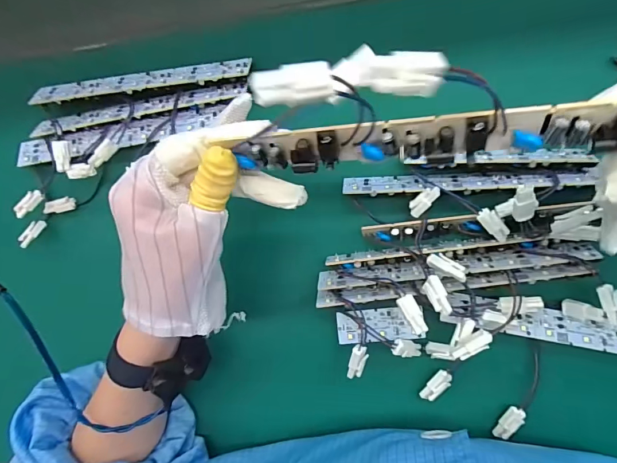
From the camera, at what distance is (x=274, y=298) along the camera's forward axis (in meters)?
0.340

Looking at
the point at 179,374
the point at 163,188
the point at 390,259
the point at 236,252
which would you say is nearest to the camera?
the point at 163,188

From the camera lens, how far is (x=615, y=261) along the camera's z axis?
270 millimetres

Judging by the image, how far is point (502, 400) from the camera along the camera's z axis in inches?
11.74

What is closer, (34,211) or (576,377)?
(576,377)

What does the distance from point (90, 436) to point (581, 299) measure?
1.194 feet

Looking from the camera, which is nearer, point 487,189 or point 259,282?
point 487,189

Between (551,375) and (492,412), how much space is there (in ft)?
0.165

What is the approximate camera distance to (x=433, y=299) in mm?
252

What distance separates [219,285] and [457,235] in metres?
0.179

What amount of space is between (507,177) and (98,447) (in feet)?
1.163

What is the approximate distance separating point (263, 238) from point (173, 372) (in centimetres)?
12.3

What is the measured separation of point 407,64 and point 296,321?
26.3cm

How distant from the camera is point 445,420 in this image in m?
0.306

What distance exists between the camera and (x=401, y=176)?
1.004ft

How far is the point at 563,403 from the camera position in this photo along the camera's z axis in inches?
11.56

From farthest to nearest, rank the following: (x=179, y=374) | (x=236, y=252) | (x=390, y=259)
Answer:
1. (x=236, y=252)
2. (x=390, y=259)
3. (x=179, y=374)

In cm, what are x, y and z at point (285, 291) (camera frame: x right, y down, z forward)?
(-2.0, 5.1, 34.1)

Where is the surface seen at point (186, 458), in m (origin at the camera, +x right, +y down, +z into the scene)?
(-0.093, 0.172, 0.303)

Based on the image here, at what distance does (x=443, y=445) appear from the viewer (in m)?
0.228

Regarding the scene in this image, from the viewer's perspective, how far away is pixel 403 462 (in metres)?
0.225

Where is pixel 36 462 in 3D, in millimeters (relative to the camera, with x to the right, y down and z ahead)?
(-179, 152, 263)
